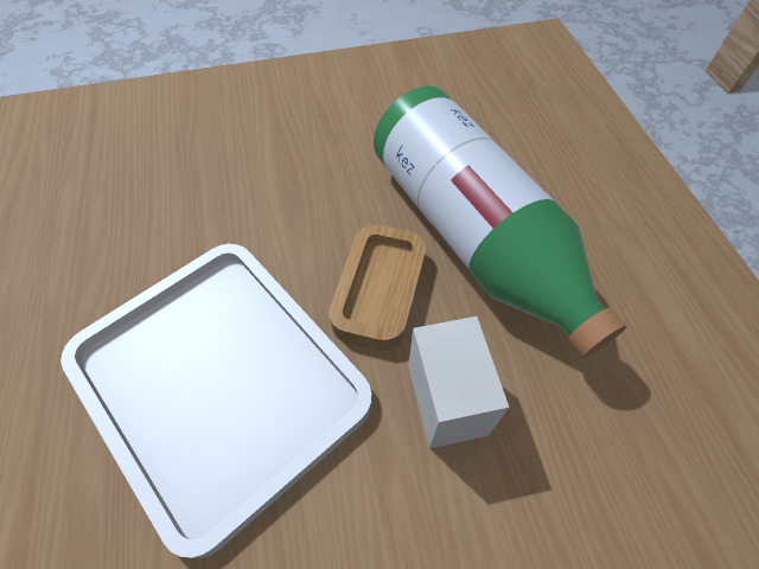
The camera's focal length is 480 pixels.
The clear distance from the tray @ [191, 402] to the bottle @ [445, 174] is 9.3 centimeters.
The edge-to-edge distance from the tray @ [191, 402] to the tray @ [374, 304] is 0.7 centimeters.
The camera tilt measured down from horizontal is 58 degrees.
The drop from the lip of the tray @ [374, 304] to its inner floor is 0.8 centimeters.
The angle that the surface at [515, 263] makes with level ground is 53 degrees.
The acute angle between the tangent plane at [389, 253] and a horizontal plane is 0 degrees.
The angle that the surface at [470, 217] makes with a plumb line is 39 degrees.
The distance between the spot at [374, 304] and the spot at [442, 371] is 8.7 centimeters.
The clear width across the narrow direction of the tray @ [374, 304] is 3.3 centimeters.
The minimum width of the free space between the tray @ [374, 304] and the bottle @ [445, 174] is 1.1 centimeters.
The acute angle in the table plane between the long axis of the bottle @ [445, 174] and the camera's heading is 29 degrees.
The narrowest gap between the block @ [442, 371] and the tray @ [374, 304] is 1.5 centimeters.
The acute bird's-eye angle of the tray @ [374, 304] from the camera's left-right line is 75 degrees.
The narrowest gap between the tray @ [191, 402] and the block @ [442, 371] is 2.7 centimeters.
